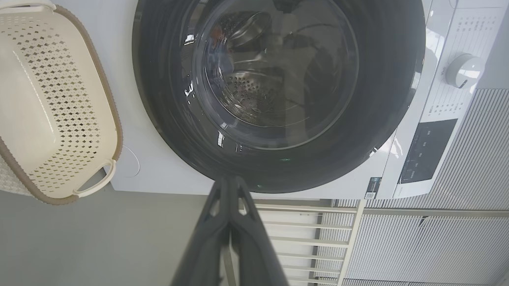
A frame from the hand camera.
- Looking at the picture, what's the actual width of the white knob at column 464, row 72 in cm?
= 5
- Of the two, the white knob at column 464, row 72 and the basket at column 16, row 94, which is closest to the camera?
= white knob
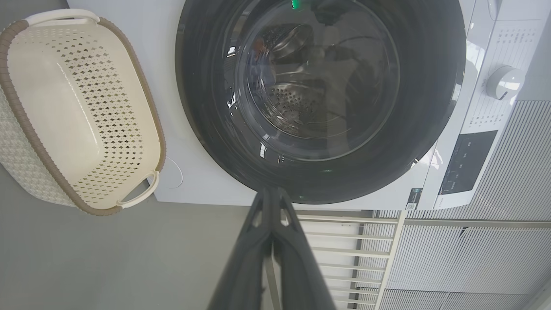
- Of the two, the basket at column 60, row 106 and the white knob at column 504, row 85, which is closest to the camera?
= white knob
